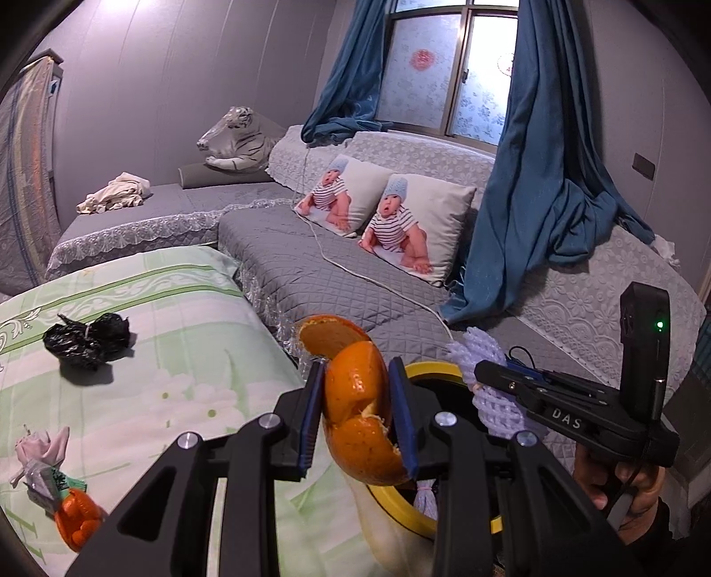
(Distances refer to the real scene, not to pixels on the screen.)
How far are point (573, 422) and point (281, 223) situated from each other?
46.37 inches

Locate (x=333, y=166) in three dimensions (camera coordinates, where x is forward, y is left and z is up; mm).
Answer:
(1251, 112, 678)

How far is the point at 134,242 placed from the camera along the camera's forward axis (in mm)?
934

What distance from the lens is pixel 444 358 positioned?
581mm

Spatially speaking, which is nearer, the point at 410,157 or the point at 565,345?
the point at 565,345

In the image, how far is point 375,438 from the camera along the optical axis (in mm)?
92

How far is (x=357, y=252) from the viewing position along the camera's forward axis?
1011 mm

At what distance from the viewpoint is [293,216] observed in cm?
122.4

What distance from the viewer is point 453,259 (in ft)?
3.041

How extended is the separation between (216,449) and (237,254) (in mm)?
1043

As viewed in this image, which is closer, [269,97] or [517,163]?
[517,163]

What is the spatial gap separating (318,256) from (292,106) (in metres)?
1.904

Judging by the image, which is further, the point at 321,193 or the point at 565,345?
the point at 321,193

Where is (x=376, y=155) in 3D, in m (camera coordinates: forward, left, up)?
(1.268, -0.105, 0.757)

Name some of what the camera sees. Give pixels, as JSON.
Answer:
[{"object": "dark sleeve", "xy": [658, 533]}]

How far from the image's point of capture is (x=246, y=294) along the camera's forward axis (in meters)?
0.962

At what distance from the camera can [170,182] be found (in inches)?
63.29

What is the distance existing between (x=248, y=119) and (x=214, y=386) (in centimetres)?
199.4
